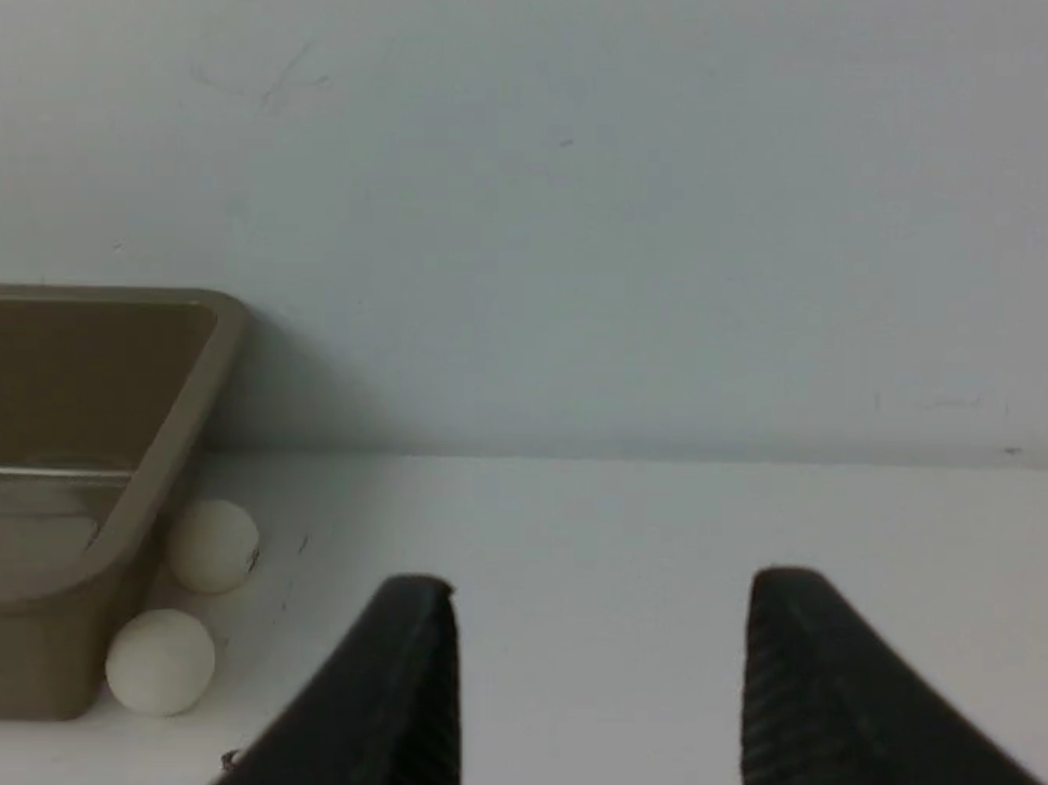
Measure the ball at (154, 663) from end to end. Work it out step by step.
Physical span ≈ 3.9 cm
Edges: (106, 663), (215, 663)
Span in pixels = 215 - 106 = 109 px
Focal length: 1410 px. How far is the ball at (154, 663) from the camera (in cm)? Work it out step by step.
Distance from the camera = focal length * physical span / span in pixels = 1410 * 3.9 / 109 = 50.4 cm
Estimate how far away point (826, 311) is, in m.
0.664
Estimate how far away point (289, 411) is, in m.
0.704
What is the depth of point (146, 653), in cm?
52.5
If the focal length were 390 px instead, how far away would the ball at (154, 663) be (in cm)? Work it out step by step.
Distance from the camera = focal length * physical span / span in pixels = 390 * 3.9 / 109 = 14.0 cm
